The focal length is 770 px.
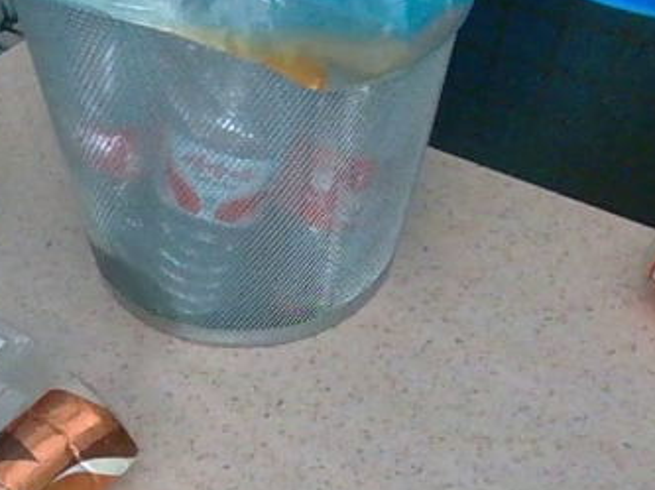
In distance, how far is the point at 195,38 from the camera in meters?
0.290

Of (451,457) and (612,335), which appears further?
(612,335)

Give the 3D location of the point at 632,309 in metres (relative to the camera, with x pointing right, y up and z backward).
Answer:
(0.193, -0.043, -0.518)

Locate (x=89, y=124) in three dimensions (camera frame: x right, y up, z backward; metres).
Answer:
(-0.112, 0.057, -0.359)

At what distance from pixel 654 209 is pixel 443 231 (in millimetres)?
143

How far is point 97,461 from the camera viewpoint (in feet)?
1.181

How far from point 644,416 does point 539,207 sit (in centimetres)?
17.9

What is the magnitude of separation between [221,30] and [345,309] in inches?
9.26

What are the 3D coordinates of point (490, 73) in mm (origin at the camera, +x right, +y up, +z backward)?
(112, 118, -571)

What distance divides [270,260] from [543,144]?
255 mm

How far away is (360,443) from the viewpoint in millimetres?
432

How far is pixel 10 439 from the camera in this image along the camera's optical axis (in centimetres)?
35.1

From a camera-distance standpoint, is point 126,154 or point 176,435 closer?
point 126,154

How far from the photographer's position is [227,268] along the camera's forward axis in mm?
419

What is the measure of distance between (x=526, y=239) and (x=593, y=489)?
192 mm

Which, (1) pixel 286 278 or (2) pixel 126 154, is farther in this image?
(1) pixel 286 278

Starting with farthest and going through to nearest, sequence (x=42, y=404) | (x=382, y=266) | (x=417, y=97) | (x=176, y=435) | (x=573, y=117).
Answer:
(x=573, y=117), (x=382, y=266), (x=176, y=435), (x=417, y=97), (x=42, y=404)

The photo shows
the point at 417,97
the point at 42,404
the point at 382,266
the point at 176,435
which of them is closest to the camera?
the point at 42,404

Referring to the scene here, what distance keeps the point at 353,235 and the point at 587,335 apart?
0.170 m

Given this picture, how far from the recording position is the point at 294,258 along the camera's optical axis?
0.427 meters

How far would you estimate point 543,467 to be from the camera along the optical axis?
0.429m

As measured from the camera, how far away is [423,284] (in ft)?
1.718

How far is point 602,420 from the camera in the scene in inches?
17.90
